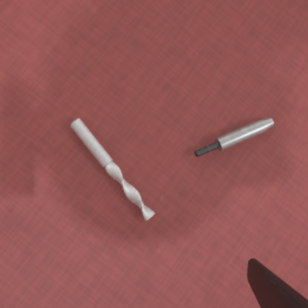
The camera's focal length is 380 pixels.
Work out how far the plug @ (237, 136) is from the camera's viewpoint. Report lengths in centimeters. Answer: Maybe 20.8 centimeters.
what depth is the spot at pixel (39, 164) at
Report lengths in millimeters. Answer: Somewhere near 195 millimeters.
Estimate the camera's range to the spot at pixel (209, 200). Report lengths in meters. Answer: Roughly 0.210 meters.
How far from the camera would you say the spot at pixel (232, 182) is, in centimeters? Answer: That's 21.3 centimeters.
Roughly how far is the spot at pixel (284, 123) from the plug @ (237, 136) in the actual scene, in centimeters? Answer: Around 3.3 centimeters.
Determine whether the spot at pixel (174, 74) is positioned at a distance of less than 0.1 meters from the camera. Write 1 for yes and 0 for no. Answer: 0
